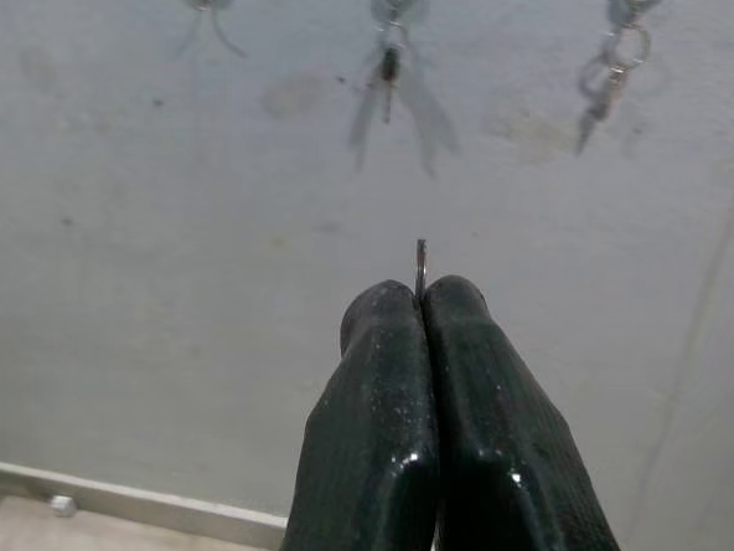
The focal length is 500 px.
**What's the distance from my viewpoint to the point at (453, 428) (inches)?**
2.5 inches

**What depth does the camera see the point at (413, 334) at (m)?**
0.074 metres

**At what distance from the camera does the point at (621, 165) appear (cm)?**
56.0 centimetres

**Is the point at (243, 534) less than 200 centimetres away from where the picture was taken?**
Yep

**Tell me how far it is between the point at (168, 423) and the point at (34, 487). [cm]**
40.7 centimetres

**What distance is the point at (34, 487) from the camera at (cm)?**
104.5 centimetres

